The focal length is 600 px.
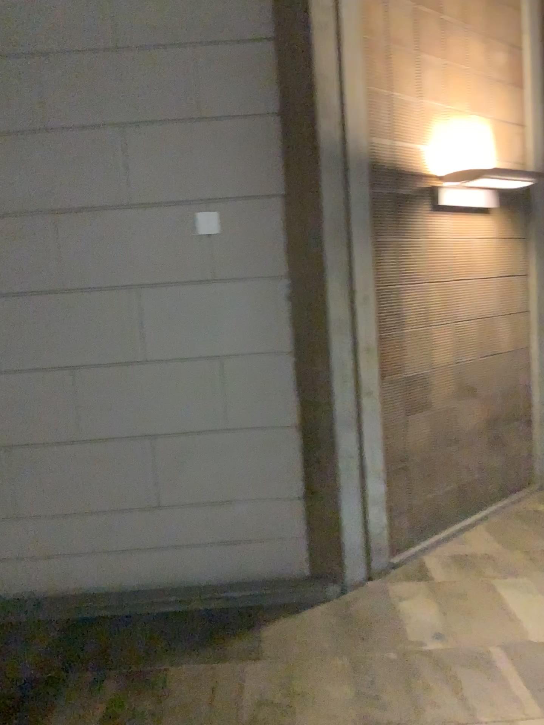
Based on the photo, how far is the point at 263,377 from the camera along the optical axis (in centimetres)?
319

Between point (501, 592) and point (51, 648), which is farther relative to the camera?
point (501, 592)

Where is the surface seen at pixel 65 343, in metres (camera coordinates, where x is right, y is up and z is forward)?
(-1.08, 0.06, 3.16)

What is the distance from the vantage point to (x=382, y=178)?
326 centimetres

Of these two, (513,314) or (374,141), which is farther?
(513,314)

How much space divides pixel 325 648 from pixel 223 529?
0.88 metres

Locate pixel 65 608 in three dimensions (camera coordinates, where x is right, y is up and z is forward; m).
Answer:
(-1.04, -1.29, 3.06)

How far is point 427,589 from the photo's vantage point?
308 cm

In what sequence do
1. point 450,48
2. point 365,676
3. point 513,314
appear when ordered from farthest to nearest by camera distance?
point 513,314 → point 450,48 → point 365,676

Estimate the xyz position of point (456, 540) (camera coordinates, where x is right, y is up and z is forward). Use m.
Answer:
(1.12, -1.13, 3.64)

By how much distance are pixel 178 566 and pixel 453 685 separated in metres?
1.54

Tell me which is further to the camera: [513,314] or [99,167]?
[513,314]

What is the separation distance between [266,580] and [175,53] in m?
2.76

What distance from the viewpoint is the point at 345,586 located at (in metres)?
3.13

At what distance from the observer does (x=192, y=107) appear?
9.98 ft

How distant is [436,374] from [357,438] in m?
0.80

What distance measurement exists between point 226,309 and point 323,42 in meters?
1.39

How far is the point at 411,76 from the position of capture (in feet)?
11.1

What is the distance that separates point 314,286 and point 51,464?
170cm

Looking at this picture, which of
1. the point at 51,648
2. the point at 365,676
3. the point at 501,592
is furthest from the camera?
the point at 501,592

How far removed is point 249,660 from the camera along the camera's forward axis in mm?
2578

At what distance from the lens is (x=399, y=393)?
3420 millimetres

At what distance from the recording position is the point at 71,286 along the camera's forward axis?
3.13 metres
